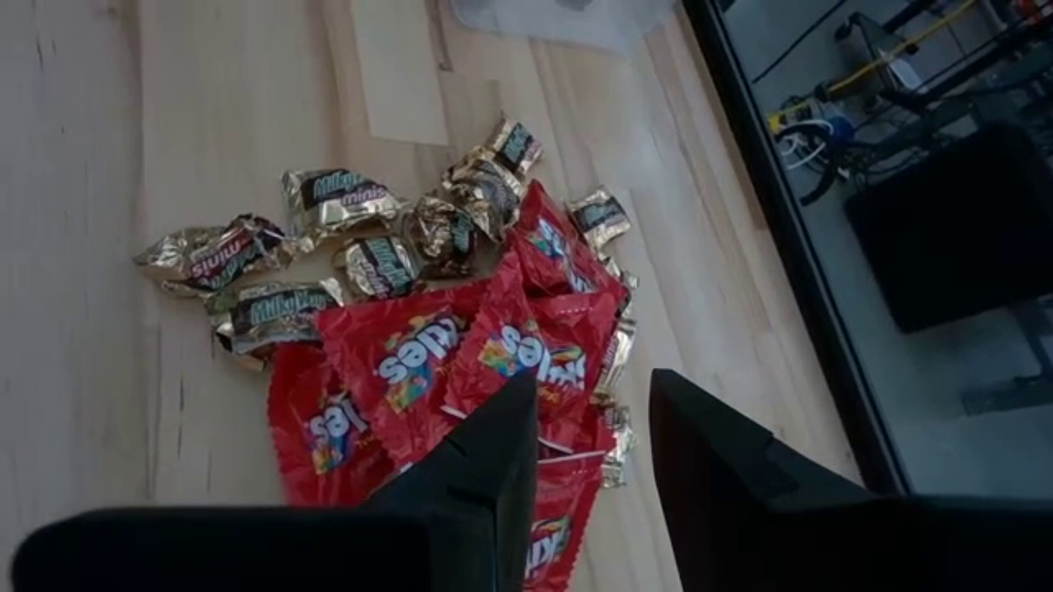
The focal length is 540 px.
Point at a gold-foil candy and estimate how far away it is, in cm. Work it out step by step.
Pixel: (338, 203)
Endpoints: (290, 214), (382, 184)
Size in the image = √((382 − 290)² + (214 − 184)²) = 97 px
Physical size ≈ 4.1 cm
Distance from the camera = focal length × physical size ÷ size in the image = 540 × 4.1 ÷ 97 = 22.8 cm
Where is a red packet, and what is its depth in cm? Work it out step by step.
Pixel: (334, 462)
Endpoints: (277, 451), (351, 405)
Size in the image = √((351 − 277)² + (451 − 405)²) = 87 px
Physical size ≈ 3.0 cm
Distance from the camera = focal length × physical size ÷ size in the image = 540 × 3.0 ÷ 87 = 18.6 cm
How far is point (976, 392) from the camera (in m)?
2.231
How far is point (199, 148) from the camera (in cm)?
22.1
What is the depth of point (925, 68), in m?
2.808
